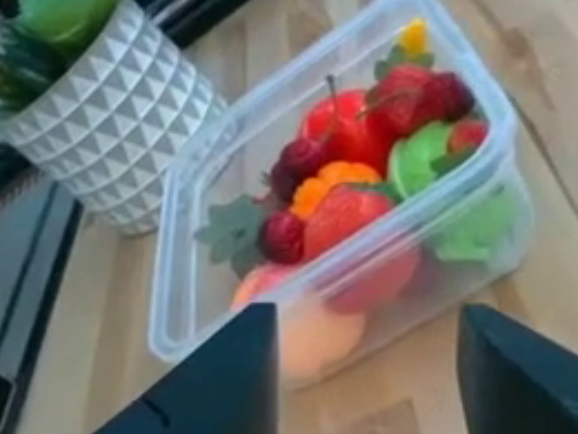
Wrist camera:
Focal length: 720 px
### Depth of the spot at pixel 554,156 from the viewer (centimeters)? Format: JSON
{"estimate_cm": 31.5}

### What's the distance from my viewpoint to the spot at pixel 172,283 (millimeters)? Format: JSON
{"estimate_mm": 325}

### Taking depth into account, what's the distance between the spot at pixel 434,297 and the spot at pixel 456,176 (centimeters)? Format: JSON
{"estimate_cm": 6.7}

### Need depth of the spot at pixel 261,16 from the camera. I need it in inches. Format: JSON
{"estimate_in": 26.9}

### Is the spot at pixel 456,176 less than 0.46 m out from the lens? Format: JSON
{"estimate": true}

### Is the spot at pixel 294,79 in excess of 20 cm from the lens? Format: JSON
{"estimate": true}

